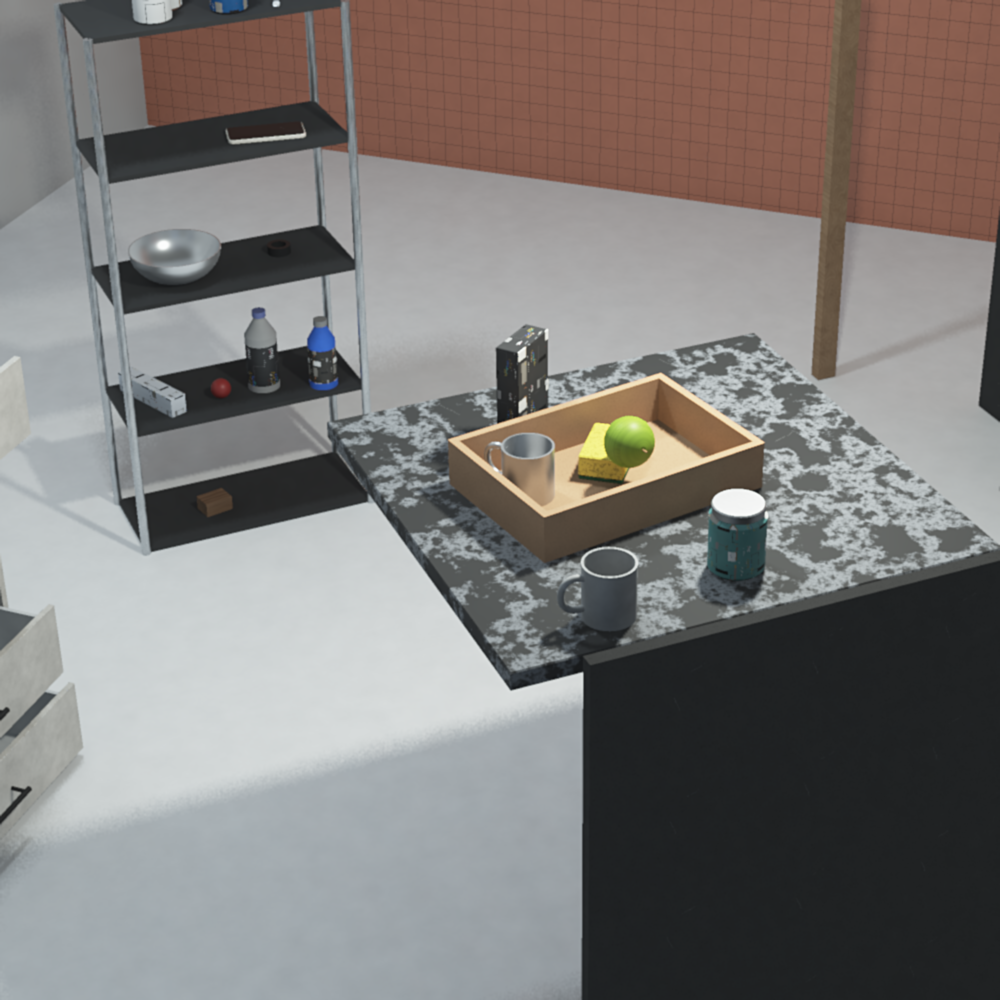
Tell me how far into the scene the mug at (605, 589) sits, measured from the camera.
2.92 m.

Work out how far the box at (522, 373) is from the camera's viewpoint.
3.29 m.

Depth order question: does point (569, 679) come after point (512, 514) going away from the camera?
Yes.

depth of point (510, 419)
3.33 m.

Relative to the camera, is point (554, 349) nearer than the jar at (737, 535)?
No.

